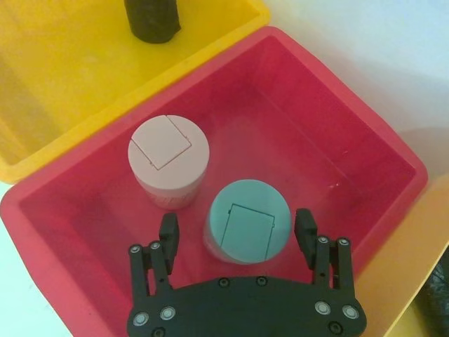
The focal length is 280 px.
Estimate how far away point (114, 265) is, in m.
0.218
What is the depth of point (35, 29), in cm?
26.9
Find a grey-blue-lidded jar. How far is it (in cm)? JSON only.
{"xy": [248, 222], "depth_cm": 16.4}
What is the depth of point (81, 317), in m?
0.145
